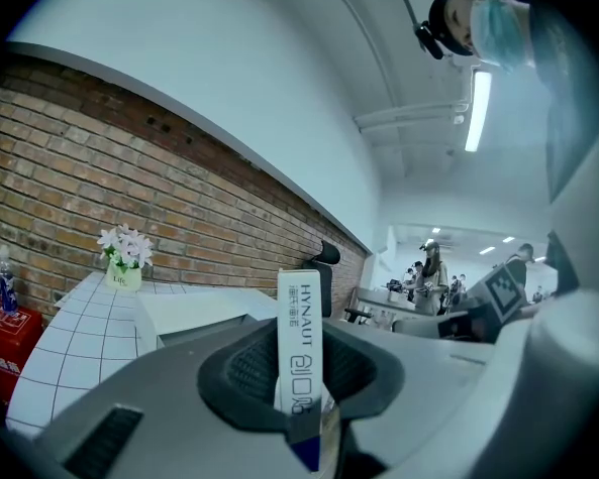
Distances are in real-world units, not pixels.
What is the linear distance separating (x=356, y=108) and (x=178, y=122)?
2.045m

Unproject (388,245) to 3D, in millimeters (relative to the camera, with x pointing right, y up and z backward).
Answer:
(1781, -115, -2833)

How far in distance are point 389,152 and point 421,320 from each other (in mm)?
2961

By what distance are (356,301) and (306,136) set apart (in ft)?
8.178

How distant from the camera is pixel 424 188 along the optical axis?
8.052ft

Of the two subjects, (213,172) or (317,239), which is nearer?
(213,172)

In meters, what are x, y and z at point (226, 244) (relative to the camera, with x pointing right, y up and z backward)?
(-0.371, -0.025, -0.730)

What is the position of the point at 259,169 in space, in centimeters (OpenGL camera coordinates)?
(-23.3, 41.0, -83.2)

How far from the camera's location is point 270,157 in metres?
0.725

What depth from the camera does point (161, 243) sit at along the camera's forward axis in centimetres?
48.9

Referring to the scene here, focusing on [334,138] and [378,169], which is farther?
[378,169]

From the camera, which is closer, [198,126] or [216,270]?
[198,126]

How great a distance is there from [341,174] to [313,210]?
0.478 metres

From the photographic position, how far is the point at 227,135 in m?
0.553

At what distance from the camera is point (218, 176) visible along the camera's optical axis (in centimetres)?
65.8

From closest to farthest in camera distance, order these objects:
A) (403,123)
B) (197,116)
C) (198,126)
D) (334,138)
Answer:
(197,116) < (198,126) < (334,138) < (403,123)

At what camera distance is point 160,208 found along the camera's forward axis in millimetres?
475

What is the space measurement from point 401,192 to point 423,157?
0.788m

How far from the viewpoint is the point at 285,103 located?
2.471 feet

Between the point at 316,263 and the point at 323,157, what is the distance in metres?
0.865

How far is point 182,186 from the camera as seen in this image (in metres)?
0.534

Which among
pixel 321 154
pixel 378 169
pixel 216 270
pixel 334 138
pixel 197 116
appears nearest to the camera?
pixel 197 116

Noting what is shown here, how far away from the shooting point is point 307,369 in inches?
2.84
